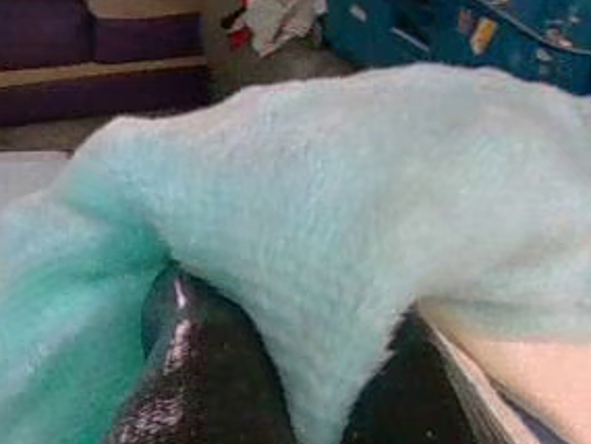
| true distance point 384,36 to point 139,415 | 127.2 cm. |
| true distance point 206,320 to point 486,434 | 2.5 cm. |
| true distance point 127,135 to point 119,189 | 0.7 cm. |
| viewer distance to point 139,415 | 6.4 cm. |
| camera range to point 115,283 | 10.4 cm. |
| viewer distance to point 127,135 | 10.1 cm. |
